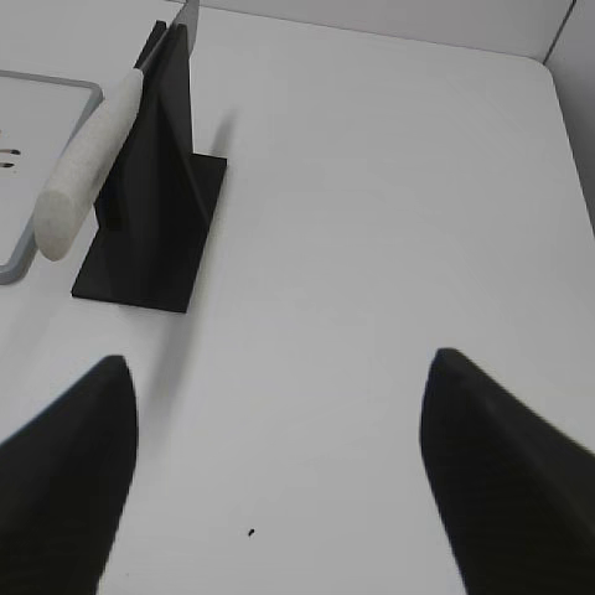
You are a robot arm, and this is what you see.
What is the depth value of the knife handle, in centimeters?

Approximately 26 cm

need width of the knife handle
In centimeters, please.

Approximately 2 cm

